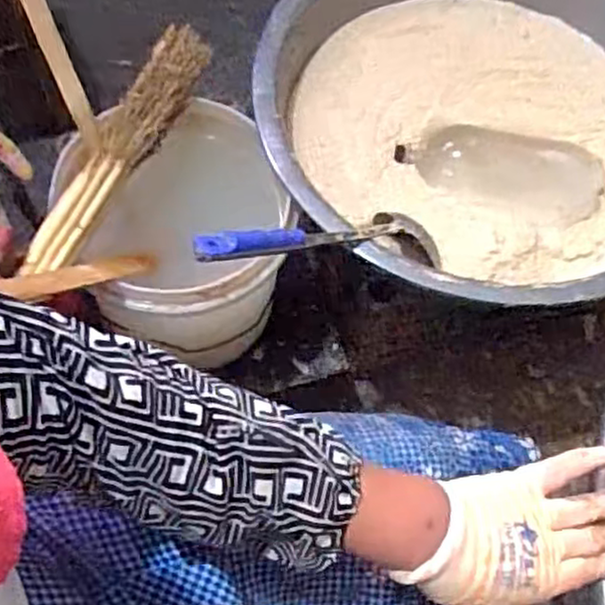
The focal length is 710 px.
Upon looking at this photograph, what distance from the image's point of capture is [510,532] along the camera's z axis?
0.434 meters

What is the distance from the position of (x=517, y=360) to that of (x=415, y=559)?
2.297 ft

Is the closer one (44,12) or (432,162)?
(44,12)

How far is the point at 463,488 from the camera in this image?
1.461ft

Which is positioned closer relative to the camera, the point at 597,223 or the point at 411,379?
the point at 597,223

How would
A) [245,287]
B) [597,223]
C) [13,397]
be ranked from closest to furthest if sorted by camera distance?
[13,397], [245,287], [597,223]

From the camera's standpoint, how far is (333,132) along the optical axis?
88.6 cm

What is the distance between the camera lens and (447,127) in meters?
0.877

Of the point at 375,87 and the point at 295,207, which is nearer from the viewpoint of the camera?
the point at 295,207

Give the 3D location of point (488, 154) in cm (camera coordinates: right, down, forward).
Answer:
(21.7, -17.1, 86.3)

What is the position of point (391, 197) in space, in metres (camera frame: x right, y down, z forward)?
(0.102, -0.120, 0.850)

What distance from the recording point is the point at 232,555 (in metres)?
0.457

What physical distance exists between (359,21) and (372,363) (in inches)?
18.15

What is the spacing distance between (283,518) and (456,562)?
4.53 inches

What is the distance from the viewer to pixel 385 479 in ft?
1.358

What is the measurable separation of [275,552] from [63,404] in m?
0.165

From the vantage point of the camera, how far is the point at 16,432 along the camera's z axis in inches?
12.22

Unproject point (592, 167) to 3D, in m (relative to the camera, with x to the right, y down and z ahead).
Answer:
(0.340, -0.156, 0.870)

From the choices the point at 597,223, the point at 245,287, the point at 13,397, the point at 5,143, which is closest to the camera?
the point at 13,397

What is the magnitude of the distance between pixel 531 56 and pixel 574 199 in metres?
0.212

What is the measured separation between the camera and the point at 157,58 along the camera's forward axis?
2.621ft

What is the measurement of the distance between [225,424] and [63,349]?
0.092m

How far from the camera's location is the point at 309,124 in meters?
0.890
